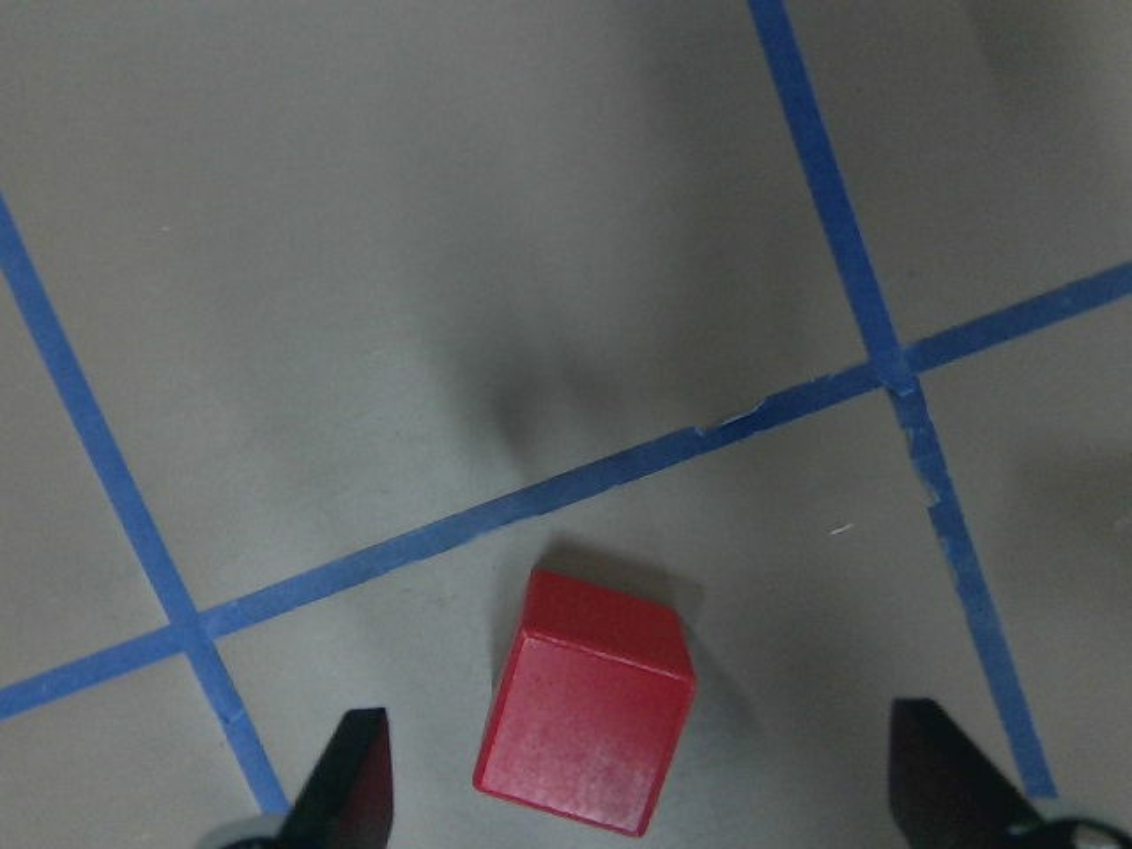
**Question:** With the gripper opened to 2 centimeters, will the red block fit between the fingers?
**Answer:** no

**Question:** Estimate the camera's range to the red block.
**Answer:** 21.9 centimeters

